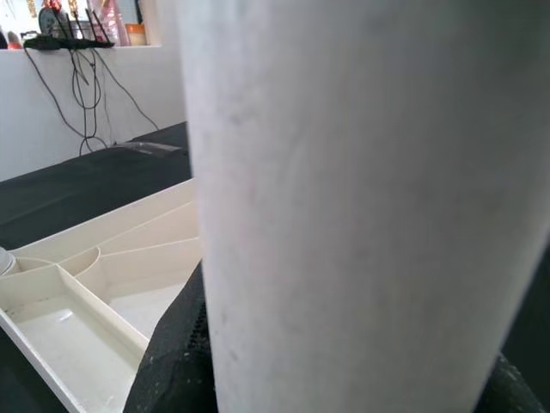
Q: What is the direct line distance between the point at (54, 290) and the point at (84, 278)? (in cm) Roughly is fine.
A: 2 centimetres
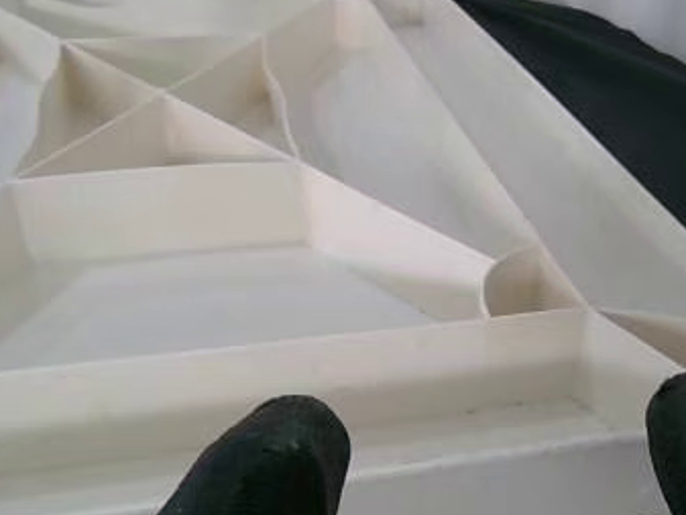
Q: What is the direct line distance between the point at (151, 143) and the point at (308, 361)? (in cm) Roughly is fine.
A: 16 centimetres
